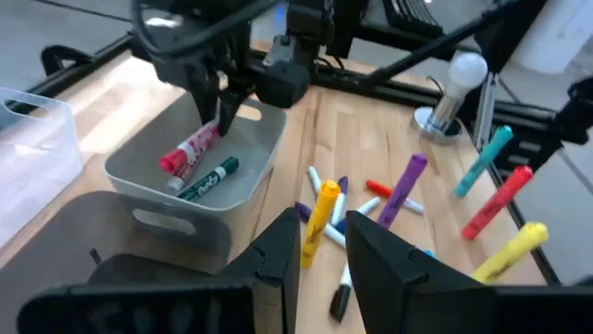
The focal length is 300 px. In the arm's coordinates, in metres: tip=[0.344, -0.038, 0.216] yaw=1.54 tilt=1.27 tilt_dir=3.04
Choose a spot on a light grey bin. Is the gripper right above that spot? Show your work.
Light grey bin: at (239, 147)
Where the gripper would land: below the picture
Offset right in the picture ≈ -0.062 m
Offset up in the picture ≈ 0.301 m
Picture right, in the arm's axes = (cos(yaw), sin(yaw)) = (cos(1.54), sin(1.54)) = (0.031, 1.000)
Picture up, in the arm's axes = (-sin(yaw), cos(yaw)) = (-1.000, 0.031)
Move = offset right × picture right + offset up × picture up = -0.062 × (0.031, 1.000) + 0.301 × (-1.000, 0.031) = (-0.303, -0.053) m
Target = tip + move = (0.344, -0.038) + (-0.303, -0.053) = (0.041, -0.091) m
Distance to move = √((-0.303)² + (-0.053)²) = 0.308 m
Lined up (within 0.02 m)? 0.308 ≥ 0.02, so no
